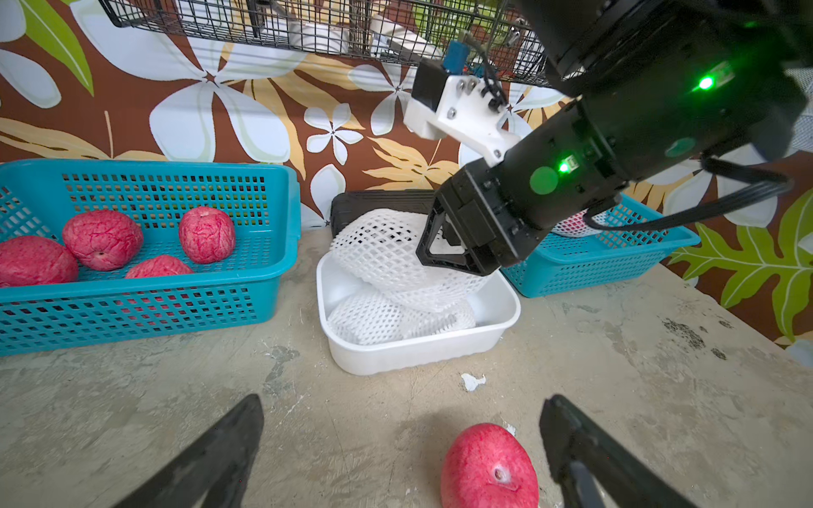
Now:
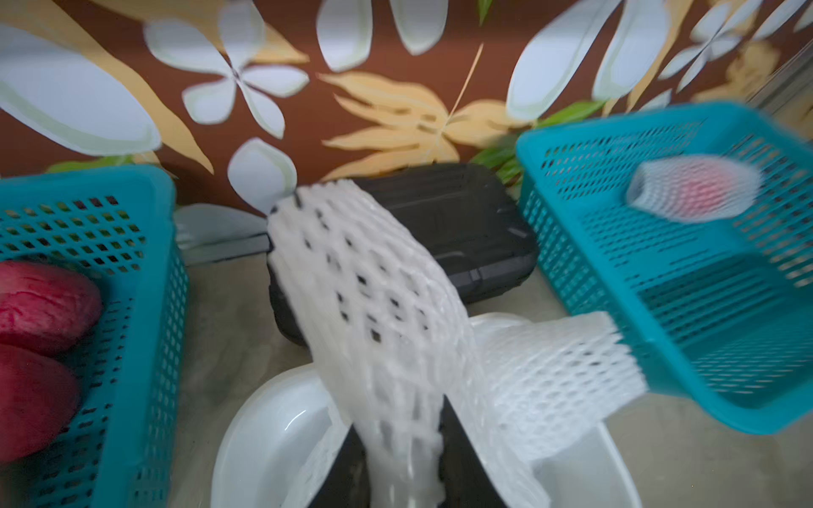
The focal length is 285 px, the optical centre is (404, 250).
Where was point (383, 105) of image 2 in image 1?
[395, 155]
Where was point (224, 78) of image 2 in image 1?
[327, 132]
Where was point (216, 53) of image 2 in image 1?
[328, 122]
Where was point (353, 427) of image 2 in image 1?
on the gripper
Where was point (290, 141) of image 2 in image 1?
[346, 168]
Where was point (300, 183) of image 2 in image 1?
[347, 192]
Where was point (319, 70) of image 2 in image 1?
[368, 134]
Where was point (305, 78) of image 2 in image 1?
[361, 137]
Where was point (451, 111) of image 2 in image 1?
[429, 163]
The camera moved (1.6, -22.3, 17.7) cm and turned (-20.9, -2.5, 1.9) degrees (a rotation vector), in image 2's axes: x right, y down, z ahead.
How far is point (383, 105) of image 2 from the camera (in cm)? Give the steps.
In image 1: (395, 155)
Lens distortion: small, but non-square pixels can throw off triangulation
Depth ≈ 26.9 cm
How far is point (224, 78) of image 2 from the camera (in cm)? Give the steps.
In image 1: (327, 132)
Lens distortion: small, but non-square pixels can throw off triangulation
Depth ≈ 21.4 cm
